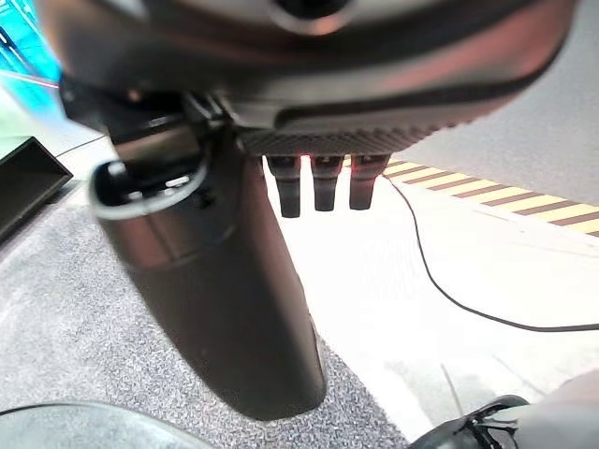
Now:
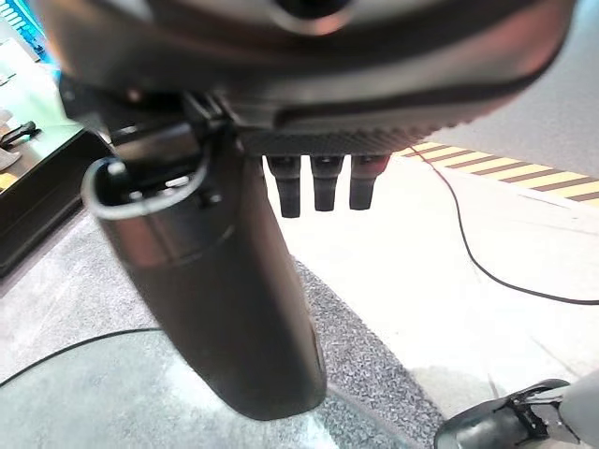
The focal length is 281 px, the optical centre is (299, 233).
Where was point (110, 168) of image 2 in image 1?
on the gripper
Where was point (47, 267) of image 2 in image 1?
out of view
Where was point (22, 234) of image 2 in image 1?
out of view
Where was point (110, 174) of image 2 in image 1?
on the gripper
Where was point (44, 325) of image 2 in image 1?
out of view
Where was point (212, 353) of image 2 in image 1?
on the gripper
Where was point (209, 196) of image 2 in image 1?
on the gripper
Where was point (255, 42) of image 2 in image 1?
on the gripper
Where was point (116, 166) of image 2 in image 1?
on the gripper
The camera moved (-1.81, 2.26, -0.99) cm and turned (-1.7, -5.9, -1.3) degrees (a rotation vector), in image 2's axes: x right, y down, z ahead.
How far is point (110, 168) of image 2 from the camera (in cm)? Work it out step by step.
Match in image 1: it moves with the camera, so can't triangulate
Depth ≈ 5.2 cm
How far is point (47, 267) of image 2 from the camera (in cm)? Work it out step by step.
Match in image 1: out of view, so can't triangulate
Depth ≈ 89.6 cm
